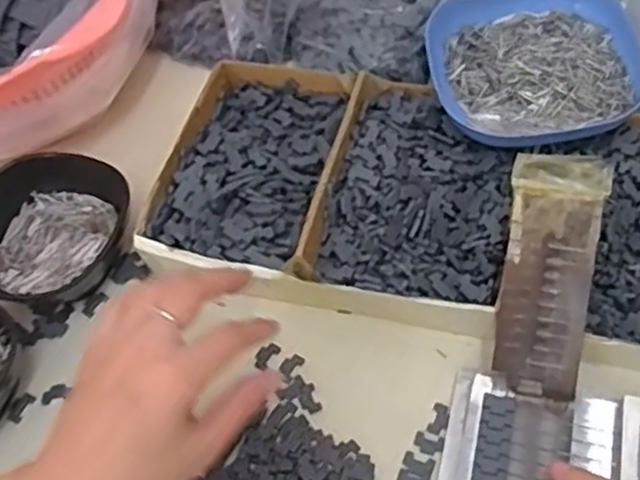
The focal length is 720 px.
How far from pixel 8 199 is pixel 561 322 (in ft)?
1.244

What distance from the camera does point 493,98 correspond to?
1.573 feet

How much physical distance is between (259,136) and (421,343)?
0.194 metres

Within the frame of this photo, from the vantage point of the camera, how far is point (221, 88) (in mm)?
545

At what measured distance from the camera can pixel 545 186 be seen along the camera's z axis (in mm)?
394

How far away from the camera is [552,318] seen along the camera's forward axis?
0.393 metres

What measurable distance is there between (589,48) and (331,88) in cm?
18.8

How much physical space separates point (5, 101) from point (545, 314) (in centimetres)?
36.6

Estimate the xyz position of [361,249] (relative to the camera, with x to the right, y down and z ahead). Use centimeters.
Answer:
(2.7, 0.5, 44.5)

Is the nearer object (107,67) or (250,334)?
(250,334)

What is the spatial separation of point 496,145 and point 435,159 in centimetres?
4.1

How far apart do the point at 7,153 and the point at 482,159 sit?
0.327 m

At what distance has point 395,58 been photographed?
519mm

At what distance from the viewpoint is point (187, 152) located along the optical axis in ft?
1.696

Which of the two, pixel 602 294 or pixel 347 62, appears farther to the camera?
pixel 347 62

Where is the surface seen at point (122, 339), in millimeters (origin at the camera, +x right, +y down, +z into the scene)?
(-90, 46, 352)

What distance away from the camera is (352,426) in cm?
43.2

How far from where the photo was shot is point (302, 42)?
0.561 meters

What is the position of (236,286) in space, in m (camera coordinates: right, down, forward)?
(-0.043, 0.024, 0.396)

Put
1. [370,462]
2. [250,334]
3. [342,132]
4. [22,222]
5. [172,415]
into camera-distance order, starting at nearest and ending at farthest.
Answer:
[172,415], [250,334], [370,462], [342,132], [22,222]

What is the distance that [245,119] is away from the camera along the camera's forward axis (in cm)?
54.2

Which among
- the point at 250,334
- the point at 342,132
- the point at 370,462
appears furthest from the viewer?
the point at 342,132

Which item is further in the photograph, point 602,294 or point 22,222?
point 22,222
